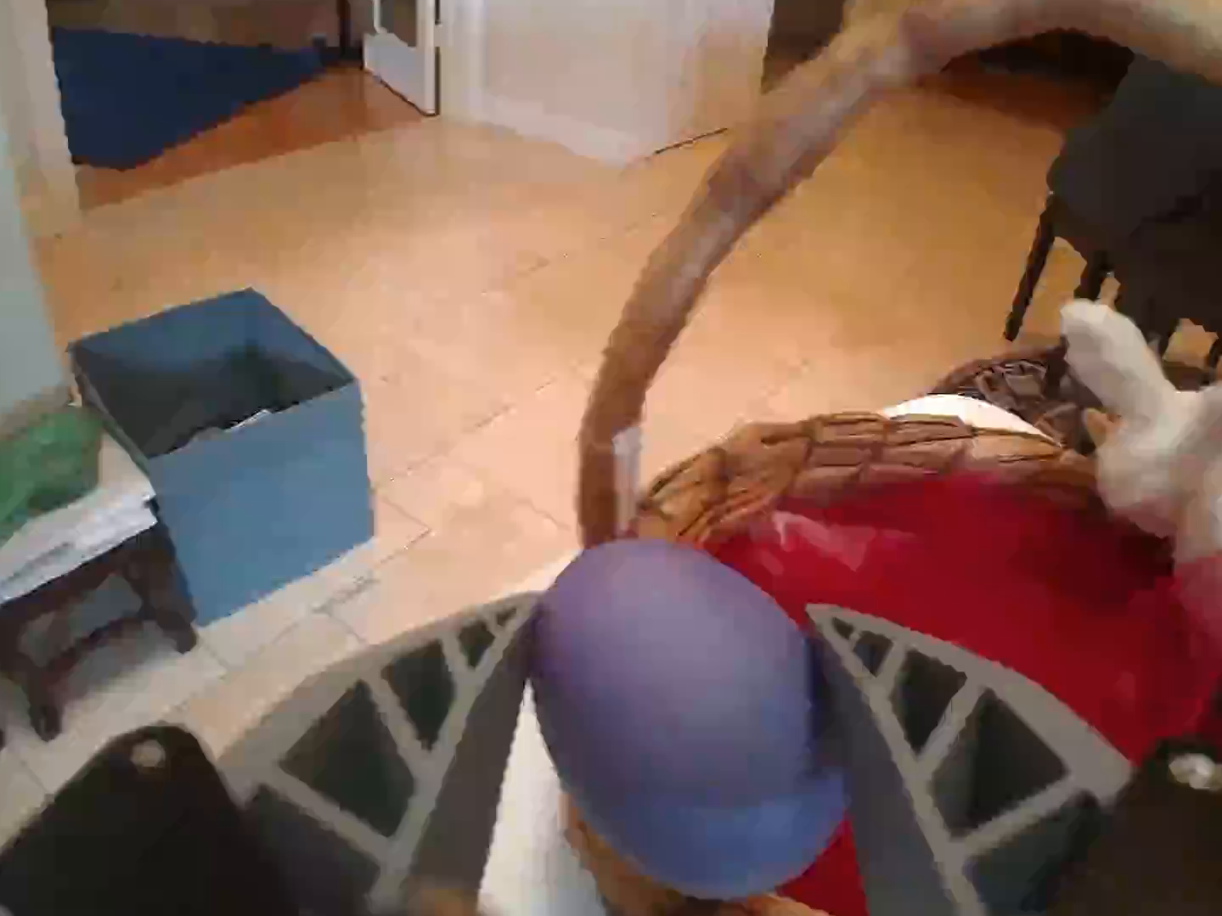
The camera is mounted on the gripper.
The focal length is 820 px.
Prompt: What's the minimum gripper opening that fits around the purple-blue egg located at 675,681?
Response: 3.9 centimetres

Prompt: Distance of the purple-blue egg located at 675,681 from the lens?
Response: 11.0 centimetres

